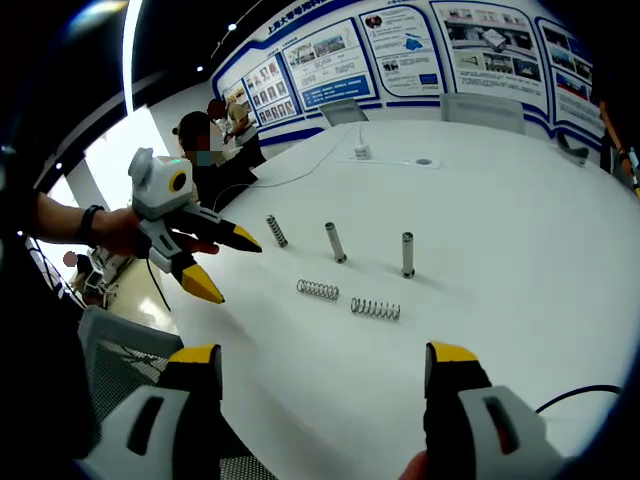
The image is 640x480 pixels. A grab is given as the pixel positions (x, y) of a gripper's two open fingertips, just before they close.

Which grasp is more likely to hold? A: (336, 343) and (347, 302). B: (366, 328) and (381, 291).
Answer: B

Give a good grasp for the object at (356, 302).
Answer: [[372, 323], [379, 296]]

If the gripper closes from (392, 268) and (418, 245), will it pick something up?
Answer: Yes

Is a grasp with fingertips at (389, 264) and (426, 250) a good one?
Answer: Yes

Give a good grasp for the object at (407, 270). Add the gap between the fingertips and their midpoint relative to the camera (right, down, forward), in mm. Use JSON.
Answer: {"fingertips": [[390, 262], [425, 252]], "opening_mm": 42, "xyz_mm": [91, 10, 214]}

